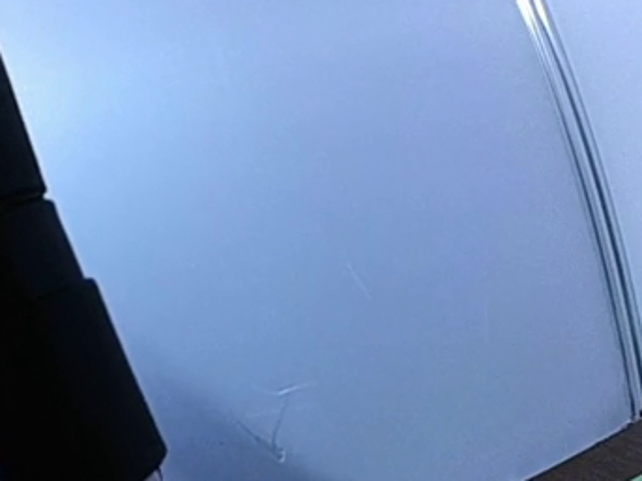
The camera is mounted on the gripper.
Measured from the camera, the spot at pixel (58,472) is eight centimetres away.
Along the camera's viewing axis, the spot at pixel (618,367) is eighty-four centimetres out.
The depth of the spot at pixel (221,407) is seventy-three centimetres.
The z-distance from the camera to the spot at pixel (57,79) is sixty-nine centimetres.
Weighing the spot at pixel (130,233) against the spot at pixel (579,176) for camera distance, the nearer is the spot at pixel (130,233).
The distance from the camera to the spot at pixel (210,257) is seventy-three centimetres.
